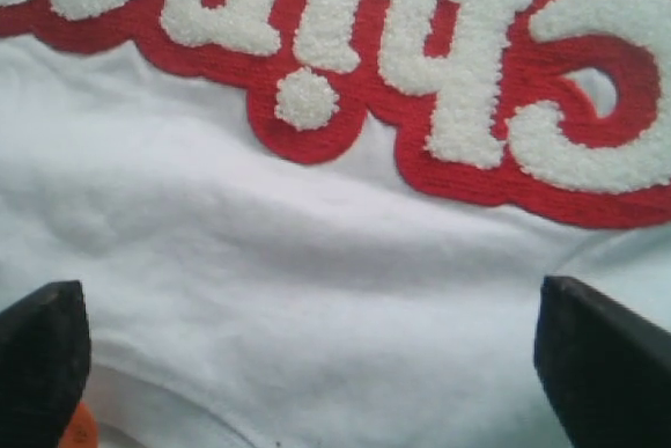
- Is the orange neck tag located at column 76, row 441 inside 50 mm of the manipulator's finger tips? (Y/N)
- N
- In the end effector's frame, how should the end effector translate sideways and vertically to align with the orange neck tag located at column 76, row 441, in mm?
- left by 60 mm, then down by 44 mm
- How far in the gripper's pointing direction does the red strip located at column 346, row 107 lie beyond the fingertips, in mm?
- ~79 mm
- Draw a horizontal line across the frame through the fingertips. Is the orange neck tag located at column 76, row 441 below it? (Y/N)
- Y
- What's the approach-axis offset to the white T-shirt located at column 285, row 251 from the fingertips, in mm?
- ~47 mm
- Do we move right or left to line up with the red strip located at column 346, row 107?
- right
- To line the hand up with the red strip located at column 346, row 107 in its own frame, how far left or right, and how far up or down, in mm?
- right by 11 mm, then up by 26 mm
